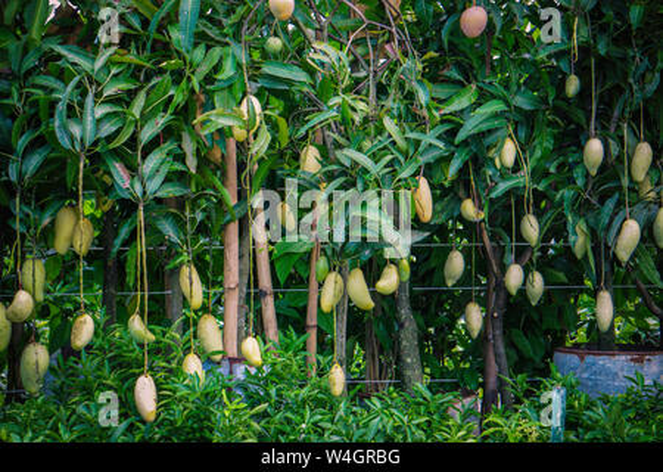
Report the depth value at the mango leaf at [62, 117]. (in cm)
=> 242.4
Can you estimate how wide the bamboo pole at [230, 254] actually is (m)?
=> 0.035
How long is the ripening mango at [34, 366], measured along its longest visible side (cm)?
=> 12.3
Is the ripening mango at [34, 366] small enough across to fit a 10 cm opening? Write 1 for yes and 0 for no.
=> 1
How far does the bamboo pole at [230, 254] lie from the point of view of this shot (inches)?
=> 109.8
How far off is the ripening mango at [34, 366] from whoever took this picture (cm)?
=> 254.9
